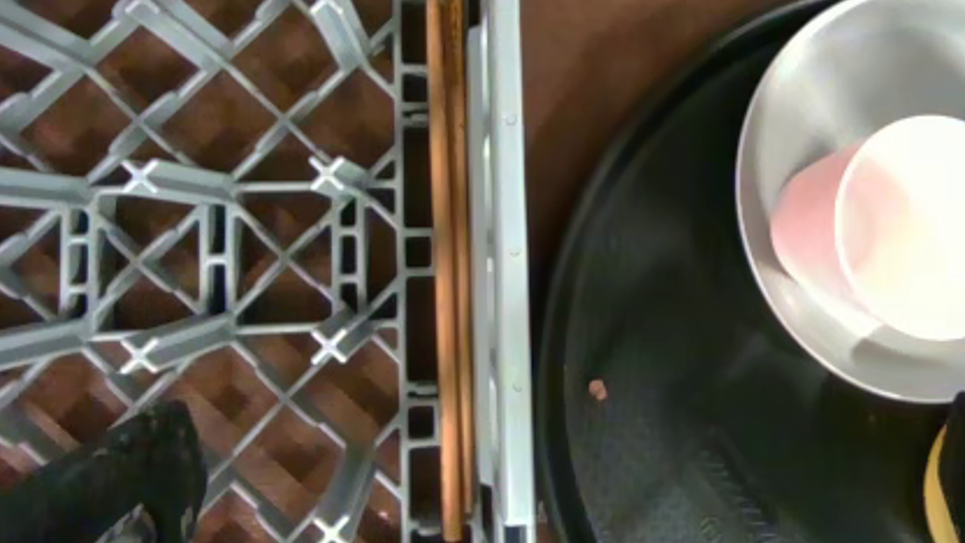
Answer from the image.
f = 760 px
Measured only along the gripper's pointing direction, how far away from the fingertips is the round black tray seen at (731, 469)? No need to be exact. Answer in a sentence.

The axial distance from the jaws to the round black tray seen at (731, 469) is 17cm.

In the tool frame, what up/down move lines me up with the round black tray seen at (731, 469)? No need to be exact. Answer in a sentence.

The up/down offset of the round black tray seen at (731, 469) from the tool axis, in the gripper's frame, is 19cm down.

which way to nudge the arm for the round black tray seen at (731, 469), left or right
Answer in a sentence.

Aligning the TCP with the round black tray seen at (731, 469) requires a shift to the right.

